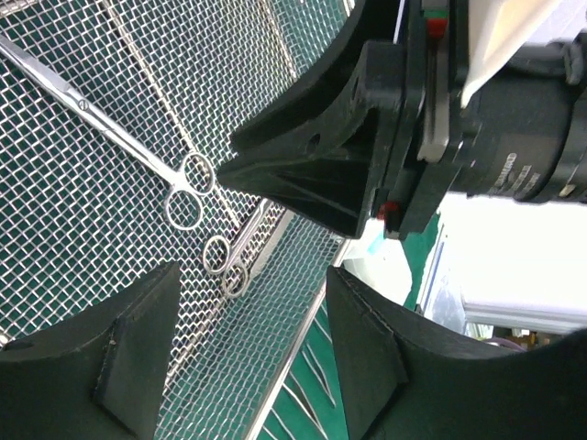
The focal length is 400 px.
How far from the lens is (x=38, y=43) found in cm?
18.2

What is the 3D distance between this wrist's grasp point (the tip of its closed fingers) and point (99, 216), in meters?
0.109

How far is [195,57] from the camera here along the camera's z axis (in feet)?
0.874

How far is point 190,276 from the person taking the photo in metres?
0.261

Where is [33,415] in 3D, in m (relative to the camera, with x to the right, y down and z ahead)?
(-0.037, 0.028, 0.053)

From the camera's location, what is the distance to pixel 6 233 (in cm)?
16.9

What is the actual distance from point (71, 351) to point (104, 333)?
1.4 centimetres

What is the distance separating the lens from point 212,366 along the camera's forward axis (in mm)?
258

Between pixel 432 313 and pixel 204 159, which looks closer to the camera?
pixel 204 159

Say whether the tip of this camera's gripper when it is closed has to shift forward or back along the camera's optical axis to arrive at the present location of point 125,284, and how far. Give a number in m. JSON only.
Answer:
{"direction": "forward", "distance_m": 0.072}

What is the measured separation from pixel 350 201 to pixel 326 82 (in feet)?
0.170

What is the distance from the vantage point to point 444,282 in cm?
76.1

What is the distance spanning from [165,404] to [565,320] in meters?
0.824

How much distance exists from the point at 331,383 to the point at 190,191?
0.268 metres

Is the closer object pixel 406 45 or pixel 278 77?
pixel 406 45

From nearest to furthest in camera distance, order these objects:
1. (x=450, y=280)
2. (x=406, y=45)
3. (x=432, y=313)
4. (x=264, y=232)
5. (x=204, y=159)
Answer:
1. (x=406, y=45)
2. (x=204, y=159)
3. (x=264, y=232)
4. (x=432, y=313)
5. (x=450, y=280)

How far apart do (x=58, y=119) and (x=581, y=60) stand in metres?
0.217

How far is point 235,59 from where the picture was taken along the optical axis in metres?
0.301

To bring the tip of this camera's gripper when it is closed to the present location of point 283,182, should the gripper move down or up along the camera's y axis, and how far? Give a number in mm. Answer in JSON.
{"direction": "up", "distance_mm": 36}

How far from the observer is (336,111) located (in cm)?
13.9

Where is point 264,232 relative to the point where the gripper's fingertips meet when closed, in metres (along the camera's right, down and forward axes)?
(-0.008, -0.009, 0.179)

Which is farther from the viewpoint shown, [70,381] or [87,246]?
[87,246]

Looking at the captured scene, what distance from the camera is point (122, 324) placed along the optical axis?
0.083 m

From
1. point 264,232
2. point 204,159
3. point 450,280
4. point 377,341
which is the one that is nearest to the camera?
point 377,341

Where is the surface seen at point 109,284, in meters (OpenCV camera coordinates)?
(-0.102, 0.036, 0.211)

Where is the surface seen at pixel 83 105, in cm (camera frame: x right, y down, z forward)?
(-11.1, -6.0, 20.0)
